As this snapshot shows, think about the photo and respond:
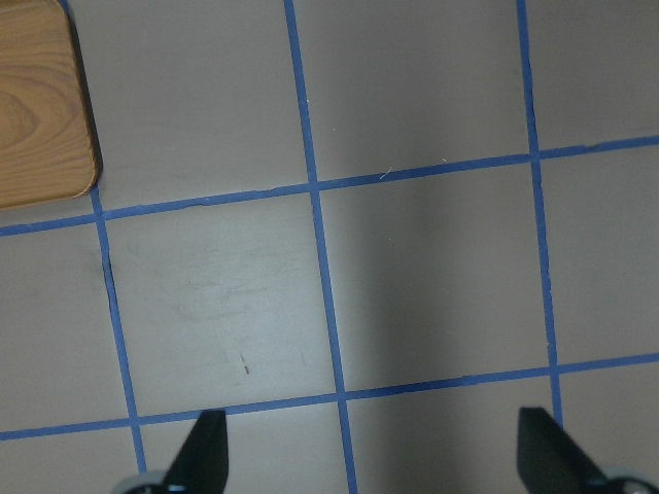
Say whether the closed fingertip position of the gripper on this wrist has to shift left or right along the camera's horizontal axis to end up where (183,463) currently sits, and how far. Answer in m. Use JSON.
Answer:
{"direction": "left", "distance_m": 0.048}

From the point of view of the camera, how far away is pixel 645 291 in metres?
0.525

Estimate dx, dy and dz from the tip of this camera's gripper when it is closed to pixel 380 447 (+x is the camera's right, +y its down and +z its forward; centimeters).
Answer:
(4.1, 17.3, 38.7)

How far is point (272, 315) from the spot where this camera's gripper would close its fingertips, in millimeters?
385

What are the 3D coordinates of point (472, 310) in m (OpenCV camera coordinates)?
(0.154, 0.071, 0.531)

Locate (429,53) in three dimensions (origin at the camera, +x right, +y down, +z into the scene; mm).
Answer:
(102, -206, 506)

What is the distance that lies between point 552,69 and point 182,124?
0.401 meters

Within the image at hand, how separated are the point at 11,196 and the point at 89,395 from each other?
242 millimetres

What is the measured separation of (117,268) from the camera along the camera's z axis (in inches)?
21.06

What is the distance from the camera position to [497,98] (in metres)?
0.509

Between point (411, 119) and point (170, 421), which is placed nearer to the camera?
point (411, 119)

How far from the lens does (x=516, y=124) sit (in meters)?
0.511

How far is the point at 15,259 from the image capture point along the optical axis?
53.6 centimetres

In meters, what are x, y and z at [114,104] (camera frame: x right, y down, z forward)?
(-0.239, -0.155, 0.519)

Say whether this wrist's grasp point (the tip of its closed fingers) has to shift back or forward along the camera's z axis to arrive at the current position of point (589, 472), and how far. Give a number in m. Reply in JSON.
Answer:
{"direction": "back", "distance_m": 0.050}

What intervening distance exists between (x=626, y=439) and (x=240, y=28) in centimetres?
62.9

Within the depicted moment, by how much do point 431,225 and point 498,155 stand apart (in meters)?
0.104

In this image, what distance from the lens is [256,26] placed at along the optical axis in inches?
20.00

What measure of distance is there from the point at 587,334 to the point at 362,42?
40.5 cm

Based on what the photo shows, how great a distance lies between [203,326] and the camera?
21.23 inches

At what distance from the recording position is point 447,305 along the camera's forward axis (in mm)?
531

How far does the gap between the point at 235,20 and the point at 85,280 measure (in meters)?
0.331

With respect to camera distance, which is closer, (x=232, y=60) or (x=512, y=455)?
(x=232, y=60)

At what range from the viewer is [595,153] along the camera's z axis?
1.681 ft
